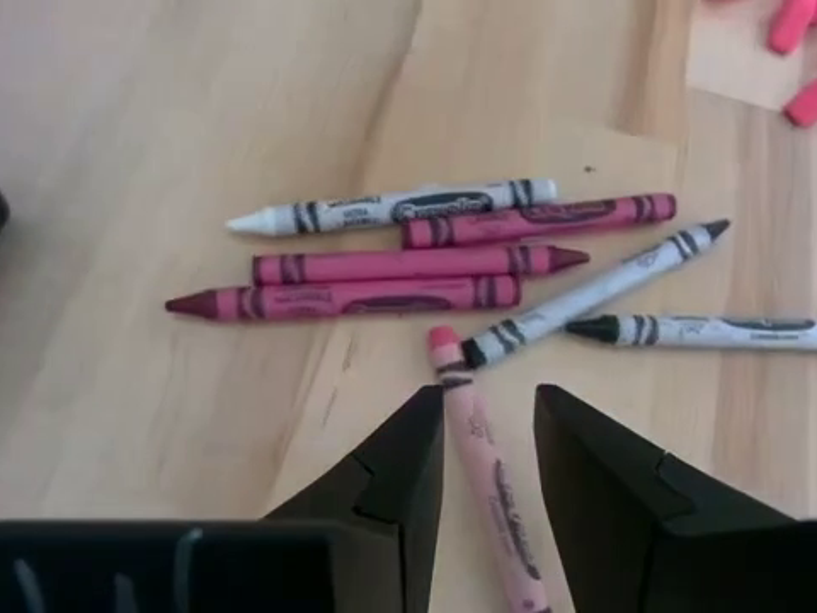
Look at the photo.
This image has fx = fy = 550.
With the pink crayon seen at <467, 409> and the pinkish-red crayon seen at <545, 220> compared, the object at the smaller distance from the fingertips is the pink crayon.
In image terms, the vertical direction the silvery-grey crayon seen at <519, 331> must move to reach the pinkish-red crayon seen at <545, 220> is up.
